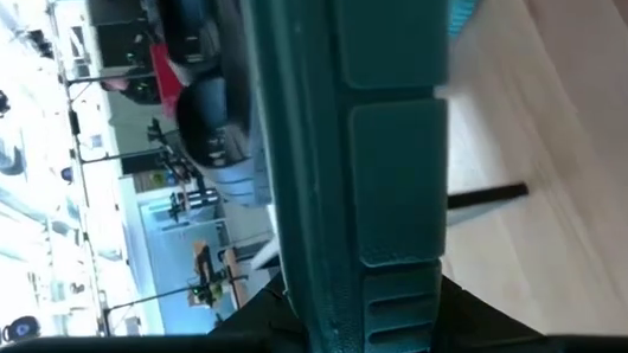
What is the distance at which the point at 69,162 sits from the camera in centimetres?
378.8

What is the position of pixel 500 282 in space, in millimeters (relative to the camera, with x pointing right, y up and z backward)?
(158, -90, -316)

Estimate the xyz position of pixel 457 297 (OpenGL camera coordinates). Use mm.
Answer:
(27, -22, -69)

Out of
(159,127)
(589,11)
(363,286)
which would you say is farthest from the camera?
(159,127)

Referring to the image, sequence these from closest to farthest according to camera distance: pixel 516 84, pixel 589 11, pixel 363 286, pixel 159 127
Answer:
pixel 363 286
pixel 589 11
pixel 516 84
pixel 159 127

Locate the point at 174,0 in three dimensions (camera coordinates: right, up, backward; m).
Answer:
(-0.131, 0.166, -0.371)

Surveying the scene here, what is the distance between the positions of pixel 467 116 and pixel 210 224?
3.911 metres

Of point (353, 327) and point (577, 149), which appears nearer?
point (353, 327)

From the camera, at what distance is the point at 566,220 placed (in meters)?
0.249

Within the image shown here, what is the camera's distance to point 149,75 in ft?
12.087

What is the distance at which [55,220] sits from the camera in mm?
3665

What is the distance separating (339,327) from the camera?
0.062 metres

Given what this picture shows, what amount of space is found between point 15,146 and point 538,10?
454.6 centimetres

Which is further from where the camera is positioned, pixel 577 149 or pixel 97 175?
pixel 97 175

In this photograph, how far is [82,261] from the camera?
365.9 centimetres

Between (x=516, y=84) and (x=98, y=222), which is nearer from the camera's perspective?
(x=516, y=84)

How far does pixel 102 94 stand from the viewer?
12.274ft

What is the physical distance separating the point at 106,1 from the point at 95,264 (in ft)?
8.215

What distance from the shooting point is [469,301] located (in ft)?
0.221

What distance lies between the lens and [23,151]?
12.128 feet

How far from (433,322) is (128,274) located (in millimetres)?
4265

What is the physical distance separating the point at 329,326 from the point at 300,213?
20 mm

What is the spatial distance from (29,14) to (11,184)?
1.691 m
